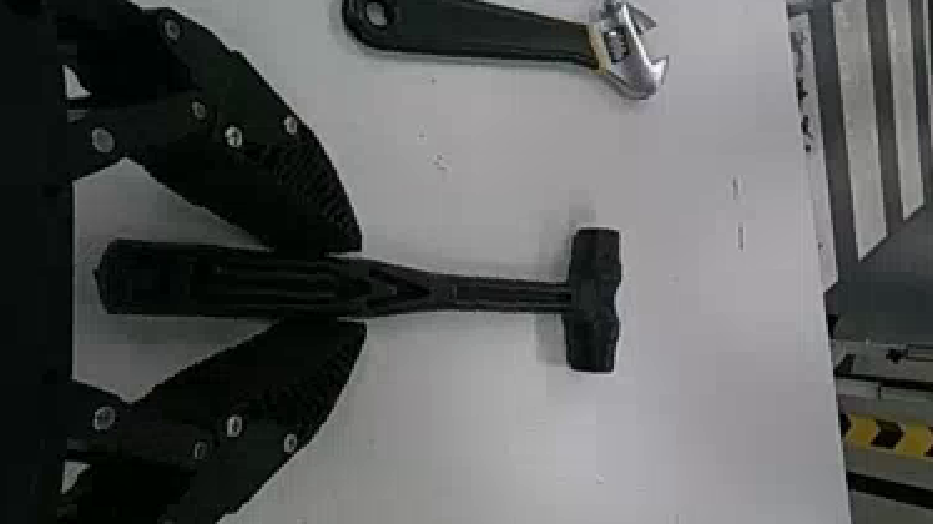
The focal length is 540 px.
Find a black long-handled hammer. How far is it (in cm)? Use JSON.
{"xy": [482, 293], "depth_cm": 20.6}
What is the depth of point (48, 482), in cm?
8.8
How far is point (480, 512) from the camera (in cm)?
22.0
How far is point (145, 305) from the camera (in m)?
0.131
